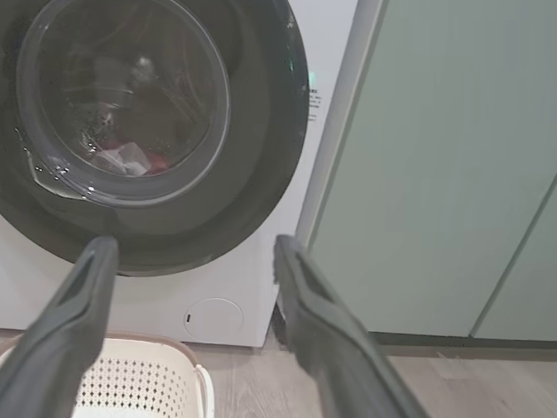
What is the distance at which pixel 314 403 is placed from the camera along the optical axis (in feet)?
2.52

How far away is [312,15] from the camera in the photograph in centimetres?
55.5

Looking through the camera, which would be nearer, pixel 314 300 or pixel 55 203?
pixel 314 300

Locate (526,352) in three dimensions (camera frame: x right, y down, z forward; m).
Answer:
(0.603, 0.352, 1.100)

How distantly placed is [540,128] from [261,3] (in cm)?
52.2

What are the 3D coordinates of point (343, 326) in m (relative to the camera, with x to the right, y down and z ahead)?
(0.012, 0.022, 0.078)

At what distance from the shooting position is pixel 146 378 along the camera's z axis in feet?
2.04

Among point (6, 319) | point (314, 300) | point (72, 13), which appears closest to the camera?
point (314, 300)

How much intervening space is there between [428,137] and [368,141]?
0.10 m

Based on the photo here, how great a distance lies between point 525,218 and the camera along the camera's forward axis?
824 millimetres

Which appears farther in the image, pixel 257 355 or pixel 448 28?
pixel 257 355

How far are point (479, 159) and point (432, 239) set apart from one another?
0.528 feet

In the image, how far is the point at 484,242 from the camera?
82.9 cm

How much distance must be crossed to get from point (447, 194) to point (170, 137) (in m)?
0.48

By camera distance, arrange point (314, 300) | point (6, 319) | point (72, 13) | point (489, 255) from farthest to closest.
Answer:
point (489, 255) → point (6, 319) → point (72, 13) → point (314, 300)

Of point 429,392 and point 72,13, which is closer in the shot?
point 72,13

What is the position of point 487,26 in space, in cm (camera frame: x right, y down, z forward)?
(30.0, -26.4, 63.2)

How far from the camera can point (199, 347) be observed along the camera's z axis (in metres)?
0.82

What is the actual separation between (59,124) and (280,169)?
345 millimetres

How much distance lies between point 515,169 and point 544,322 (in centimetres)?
42.3

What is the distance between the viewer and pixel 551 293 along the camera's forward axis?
0.94 meters

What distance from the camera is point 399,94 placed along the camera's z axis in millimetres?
645

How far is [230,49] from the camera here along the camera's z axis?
0.54m
